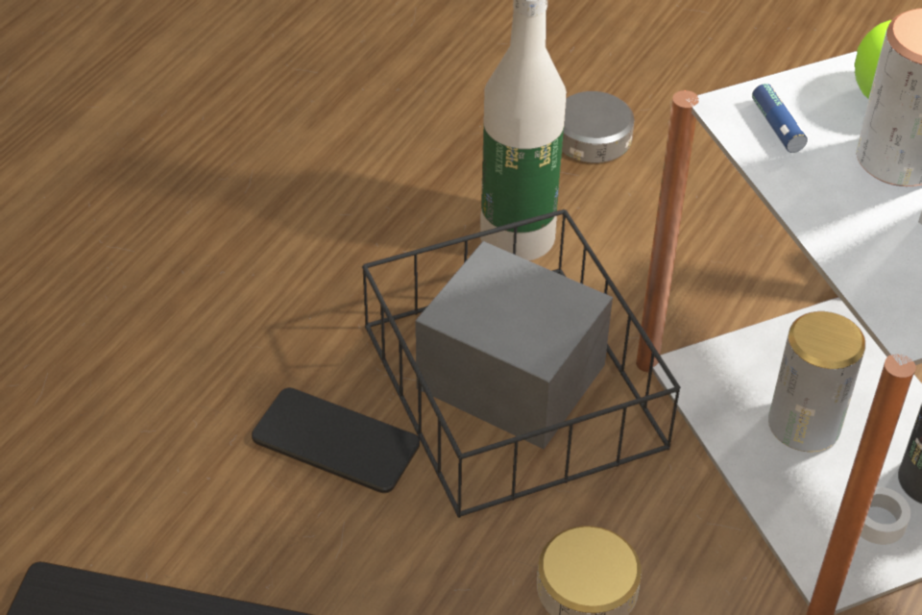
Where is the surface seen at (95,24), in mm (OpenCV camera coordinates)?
(-422, -327, 1873)

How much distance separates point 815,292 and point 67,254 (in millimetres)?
744

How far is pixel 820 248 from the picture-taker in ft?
3.871

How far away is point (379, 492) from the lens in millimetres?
1421

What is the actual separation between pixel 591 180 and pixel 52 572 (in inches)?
27.22

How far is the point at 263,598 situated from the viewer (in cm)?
134.8

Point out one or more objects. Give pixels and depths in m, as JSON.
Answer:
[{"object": "battery", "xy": [779, 117], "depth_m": 1.253}, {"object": "can", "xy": [815, 381], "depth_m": 1.378}]

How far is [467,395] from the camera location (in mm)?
1466

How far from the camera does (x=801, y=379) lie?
138.6 cm

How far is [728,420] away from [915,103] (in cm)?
40.8

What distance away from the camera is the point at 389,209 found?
1.668 metres

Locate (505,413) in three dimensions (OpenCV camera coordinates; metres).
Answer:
(0.040, 0.095, 1.453)

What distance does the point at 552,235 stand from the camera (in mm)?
1623

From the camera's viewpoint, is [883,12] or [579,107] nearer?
[579,107]

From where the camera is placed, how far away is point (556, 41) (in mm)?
1861

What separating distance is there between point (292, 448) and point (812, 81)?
0.549m

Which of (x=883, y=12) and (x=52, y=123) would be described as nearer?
(x=52, y=123)

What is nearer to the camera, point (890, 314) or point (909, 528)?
point (890, 314)
